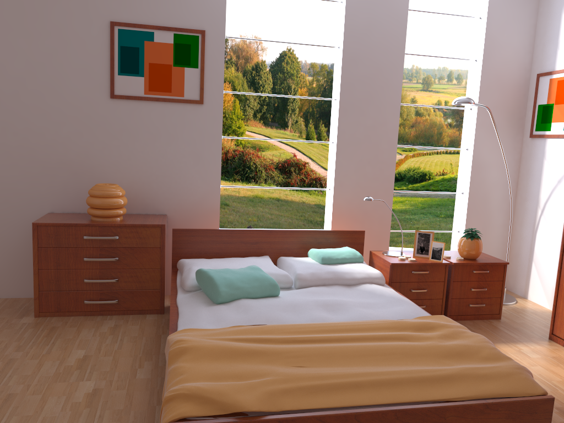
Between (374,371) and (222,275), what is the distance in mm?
1137

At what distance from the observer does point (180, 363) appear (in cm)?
192

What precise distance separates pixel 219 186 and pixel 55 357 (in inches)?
63.9

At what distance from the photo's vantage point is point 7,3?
321cm

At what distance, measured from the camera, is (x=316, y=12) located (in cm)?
567

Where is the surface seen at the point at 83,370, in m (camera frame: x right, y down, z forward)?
(-1.01, 0.81, 2.48)

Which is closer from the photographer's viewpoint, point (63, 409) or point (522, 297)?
point (63, 409)

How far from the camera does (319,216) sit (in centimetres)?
603

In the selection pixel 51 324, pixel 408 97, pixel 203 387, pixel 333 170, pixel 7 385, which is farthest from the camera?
pixel 408 97

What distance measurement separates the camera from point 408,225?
6041 millimetres

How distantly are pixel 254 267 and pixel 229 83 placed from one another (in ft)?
10.6

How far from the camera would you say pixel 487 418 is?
179 centimetres

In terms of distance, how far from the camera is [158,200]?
3.60 metres

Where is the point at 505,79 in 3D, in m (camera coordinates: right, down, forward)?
(1.85, -1.09, 4.04)

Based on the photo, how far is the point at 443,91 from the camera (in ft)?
19.0

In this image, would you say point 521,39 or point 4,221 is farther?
point 521,39

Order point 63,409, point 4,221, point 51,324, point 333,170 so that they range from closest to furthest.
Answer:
point 63,409
point 51,324
point 4,221
point 333,170

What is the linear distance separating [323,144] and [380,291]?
320cm

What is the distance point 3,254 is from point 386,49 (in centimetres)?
319

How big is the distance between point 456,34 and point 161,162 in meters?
3.98

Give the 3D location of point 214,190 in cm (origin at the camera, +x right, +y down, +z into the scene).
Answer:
(-51, -16, 367)

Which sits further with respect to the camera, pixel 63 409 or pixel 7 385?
pixel 7 385

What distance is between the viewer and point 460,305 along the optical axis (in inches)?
136
